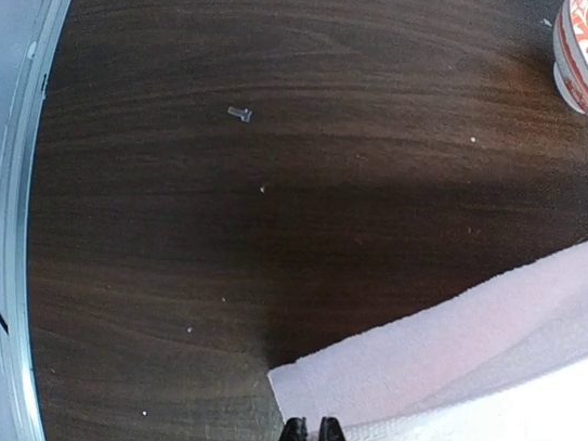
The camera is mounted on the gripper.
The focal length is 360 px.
<question>The spot at pixel (x=497, y=91) is how far from the spot at pixel (x=381, y=200) in inches? Number only.</question>
<answer>4.5</answer>
<question>The spot at pixel (x=80, y=121) is how far from the spot at pixel (x=456, y=222) in inches? Number only.</question>
<answer>9.2</answer>
<question>The spot at pixel (x=335, y=66) is how far from the spot at pixel (x=120, y=431) in inches? Number only.</question>
<answer>10.1</answer>
<question>Has the spot at pixel (x=70, y=353) got more than 6 in of space between it and the camera?</question>
<answer>Yes.</answer>
